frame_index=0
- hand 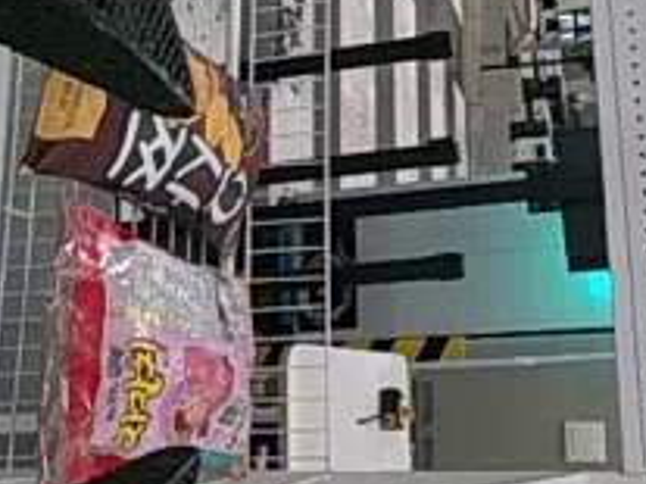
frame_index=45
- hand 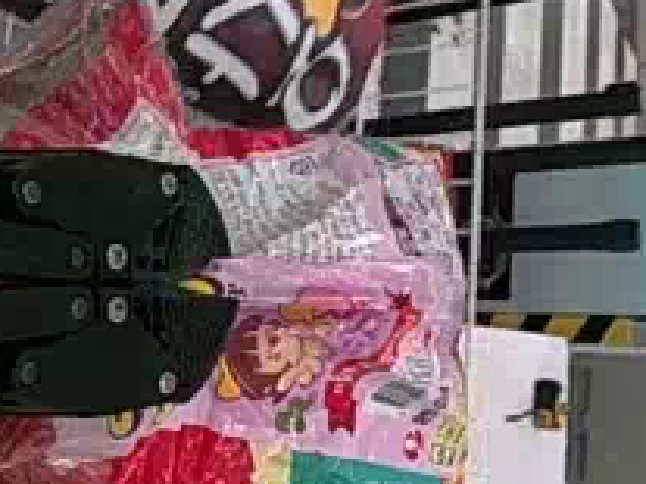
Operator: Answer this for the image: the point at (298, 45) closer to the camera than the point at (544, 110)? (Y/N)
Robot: Y.
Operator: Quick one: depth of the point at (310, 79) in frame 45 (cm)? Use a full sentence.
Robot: The distance from the camera to the point at (310, 79) in frame 45 is 32.4 cm.
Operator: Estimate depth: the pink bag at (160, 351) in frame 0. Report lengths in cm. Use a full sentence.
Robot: From where the picture was taken, the pink bag at (160, 351) in frame 0 is about 45.2 cm away.
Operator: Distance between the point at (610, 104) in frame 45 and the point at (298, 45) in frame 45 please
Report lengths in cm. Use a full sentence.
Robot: The direct distance between the point at (610, 104) in frame 45 and the point at (298, 45) in frame 45 works out to 139.7 cm.
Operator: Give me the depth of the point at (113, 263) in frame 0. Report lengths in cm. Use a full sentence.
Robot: Measured from the camera, the point at (113, 263) in frame 0 is 44.1 cm away.
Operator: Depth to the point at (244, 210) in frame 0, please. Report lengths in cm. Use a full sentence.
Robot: The point at (244, 210) in frame 0 lies at roughly 60.9 cm from the camera.
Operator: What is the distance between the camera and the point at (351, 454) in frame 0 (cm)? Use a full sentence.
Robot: The depth of the point at (351, 454) in frame 0 is 119.2 cm.
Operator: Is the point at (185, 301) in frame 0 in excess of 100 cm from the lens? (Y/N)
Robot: N.
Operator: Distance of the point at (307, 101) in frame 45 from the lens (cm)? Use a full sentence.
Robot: Judging by eye, the point at (307, 101) in frame 45 is 33.1 cm from the camera.
